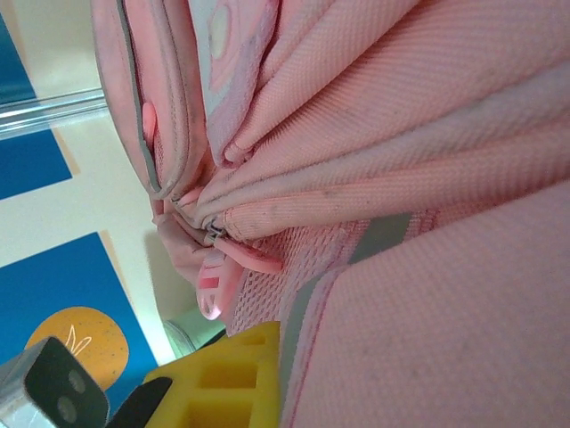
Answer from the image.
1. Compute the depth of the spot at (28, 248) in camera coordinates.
roughly 59.6 centimeters
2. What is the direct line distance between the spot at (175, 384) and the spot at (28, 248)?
roughly 68.0 centimeters
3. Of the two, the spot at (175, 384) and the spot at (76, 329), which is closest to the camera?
the spot at (175, 384)
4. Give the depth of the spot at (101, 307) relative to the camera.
roughly 63.0 centimeters
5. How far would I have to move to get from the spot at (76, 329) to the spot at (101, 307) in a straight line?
roughly 5.3 centimeters
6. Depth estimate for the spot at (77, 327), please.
roughly 60.8 centimeters
